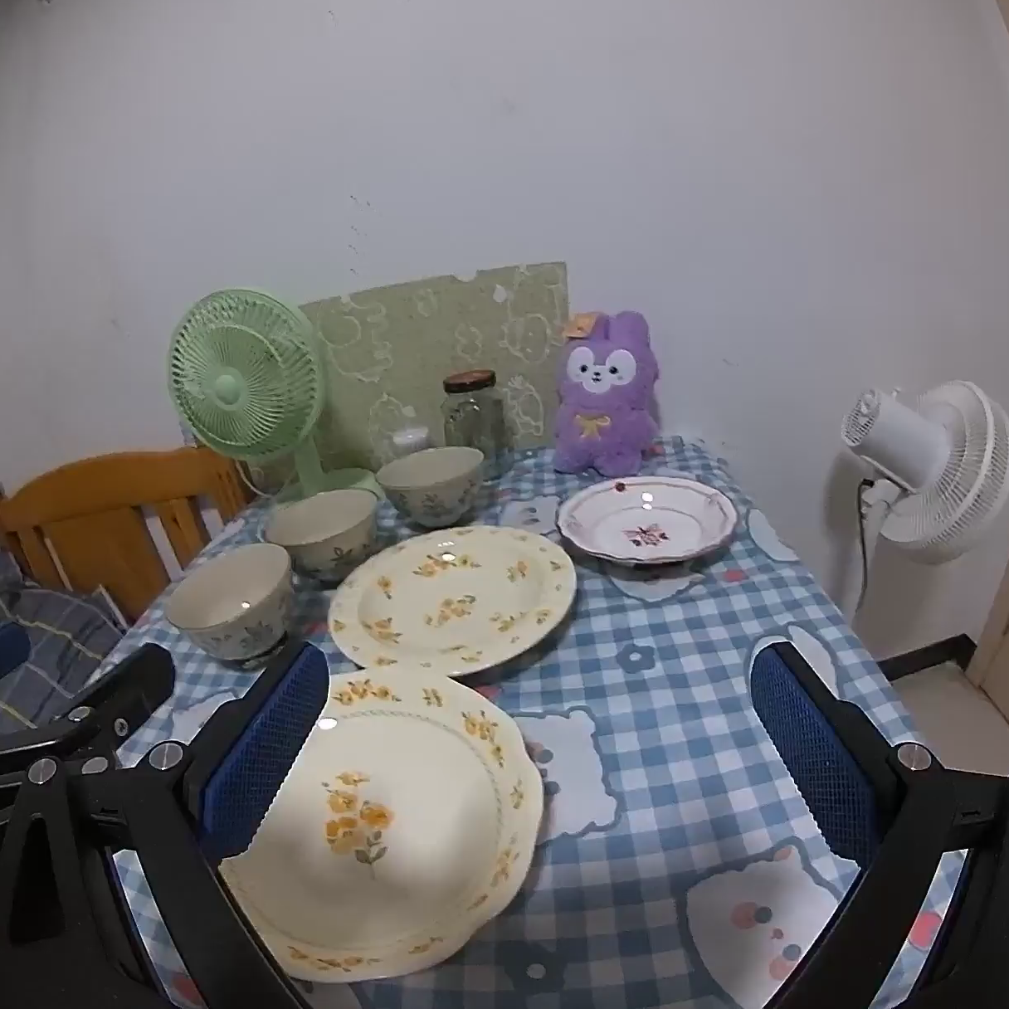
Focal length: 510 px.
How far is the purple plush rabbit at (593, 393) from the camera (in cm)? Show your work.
Real size ≈ 12.0 cm
Edge pixels: (559, 392), (651, 395)
Apparent size = √((651 − 559)² + (395 − 392)²) = 92 px
Distance from the camera = focal length × real size / apparent size = 510 × 12.0 / 92 = 66.5 cm
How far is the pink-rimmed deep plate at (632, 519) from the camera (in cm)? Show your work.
Real size ≈ 17.2 cm
Edge pixels: (558, 520), (736, 520)
Apparent size = 736 − 558 = 178 px
Distance from the camera = focal length × real size / apparent size = 510 × 17.2 / 178 = 49.3 cm
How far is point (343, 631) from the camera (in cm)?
37.0
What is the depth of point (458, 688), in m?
0.302
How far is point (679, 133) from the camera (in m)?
0.574
